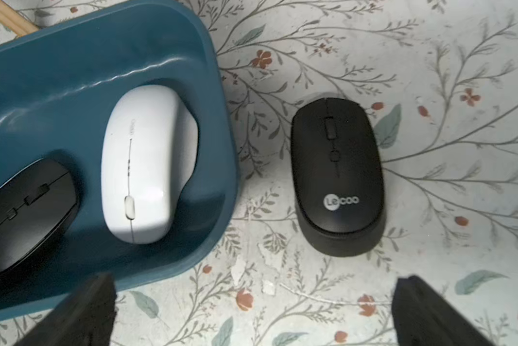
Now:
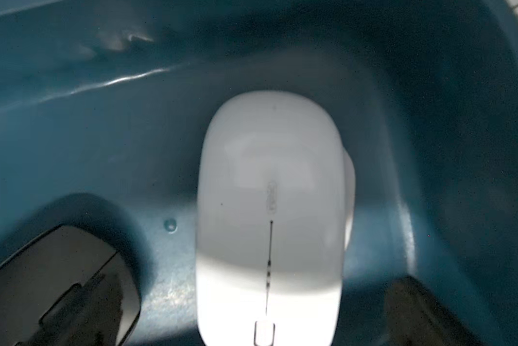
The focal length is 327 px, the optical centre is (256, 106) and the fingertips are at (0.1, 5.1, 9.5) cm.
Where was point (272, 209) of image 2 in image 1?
[131, 132]
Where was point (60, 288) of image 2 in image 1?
[37, 185]
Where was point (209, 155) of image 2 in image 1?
[112, 116]
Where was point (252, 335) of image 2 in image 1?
[124, 209]
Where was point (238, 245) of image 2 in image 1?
[115, 152]
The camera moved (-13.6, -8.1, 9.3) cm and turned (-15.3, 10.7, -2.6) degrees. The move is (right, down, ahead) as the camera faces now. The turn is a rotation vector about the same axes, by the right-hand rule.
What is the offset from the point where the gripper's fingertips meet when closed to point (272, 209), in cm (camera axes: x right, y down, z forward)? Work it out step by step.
Match in image 1: (131, 132)
Lens distortion: small
With the camera's turn undone = (131, 132) rotated by (15.3, -10.7, 2.6) degrees = (52, 34)
Shift in x = 52 - 272 = -220 px
Pixels from centre = 52 - 256 = -204 px
Depth = (focal length * move right - pixels from centre * move ahead) / shift = (327 * (-13.6) - (-204) * 9.3) / (-220) = (-4447.2 - (-1897.2)) / (-220) = -2550 / (-220) = 11.6 cm
Right of the camera ~ 0.6 cm
Down from the camera ~ 3.4 cm
Offset = (right, down, depth) - fingertips = (0.6, 3.4, 11.6) - (0.1, 5.1, 9.5) = (0.5, -1.7, 2.1) cm
If I closed now, would that point be between the fingertips? no
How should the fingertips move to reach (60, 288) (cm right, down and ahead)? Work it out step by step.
Match in image 1: (37, 185)
Lens distortion: small
With the camera's turn undone = (37, 185) rotated by (15.3, -10.7, 2.6) degrees = (-59, 89)
Shift in y = 89 - 288 = -199 px
Pixels from centre = 89 - 106 = -17 px
Depth = (focal length * move down - pixels from centre * move ahead) / shift = (327 * (-8.1) - (-17) * 9.3) / (-199) = (-2648.7 - (-158.1)) / (-199) = -2490.6 / (-199) = 12.5 cm
Right of the camera ~ -7.5 cm
Down from the camera ~ 6.5 cm
Offset = (right, down, depth) - fingertips = (-7.5, 6.5, 12.5) - (0.1, 5.1, 9.5) = (-7.6, 1.4, 3.0) cm
If I closed now, would that point be between the fingertips? no
